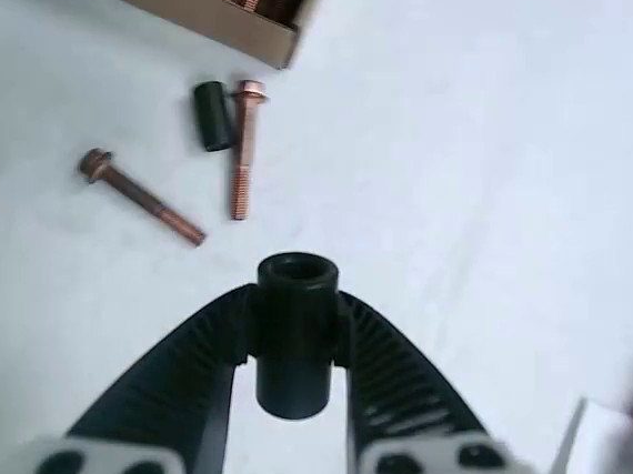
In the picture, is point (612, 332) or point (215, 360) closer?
point (215, 360)

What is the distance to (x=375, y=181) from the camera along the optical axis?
0.281 meters

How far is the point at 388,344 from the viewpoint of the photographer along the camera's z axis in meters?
0.111

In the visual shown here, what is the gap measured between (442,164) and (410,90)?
0.046m

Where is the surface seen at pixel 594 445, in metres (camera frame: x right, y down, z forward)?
(0.158, 0.119, 0.288)

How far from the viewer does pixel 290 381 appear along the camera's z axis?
12.8 cm

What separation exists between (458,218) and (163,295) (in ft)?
0.551

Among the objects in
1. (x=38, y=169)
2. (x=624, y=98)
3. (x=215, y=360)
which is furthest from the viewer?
(x=624, y=98)

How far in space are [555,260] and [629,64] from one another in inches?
4.98

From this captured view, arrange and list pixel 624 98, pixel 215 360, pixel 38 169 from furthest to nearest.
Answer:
1. pixel 624 98
2. pixel 38 169
3. pixel 215 360

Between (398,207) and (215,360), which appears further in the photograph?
(398,207)

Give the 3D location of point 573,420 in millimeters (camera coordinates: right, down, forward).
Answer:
(147, 105, 290)

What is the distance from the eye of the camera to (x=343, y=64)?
0.917 feet

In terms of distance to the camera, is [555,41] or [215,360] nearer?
[215,360]

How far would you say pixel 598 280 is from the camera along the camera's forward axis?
296 mm

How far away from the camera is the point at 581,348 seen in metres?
0.293

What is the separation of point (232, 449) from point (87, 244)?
5.18 inches

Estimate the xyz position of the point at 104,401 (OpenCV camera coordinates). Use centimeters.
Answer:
(-3.8, 2.9, 9.0)

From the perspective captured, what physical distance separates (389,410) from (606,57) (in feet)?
0.975

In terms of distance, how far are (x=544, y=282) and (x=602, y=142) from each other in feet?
0.296

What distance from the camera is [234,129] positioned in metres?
0.267

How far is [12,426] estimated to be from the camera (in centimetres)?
25.2

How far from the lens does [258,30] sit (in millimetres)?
248
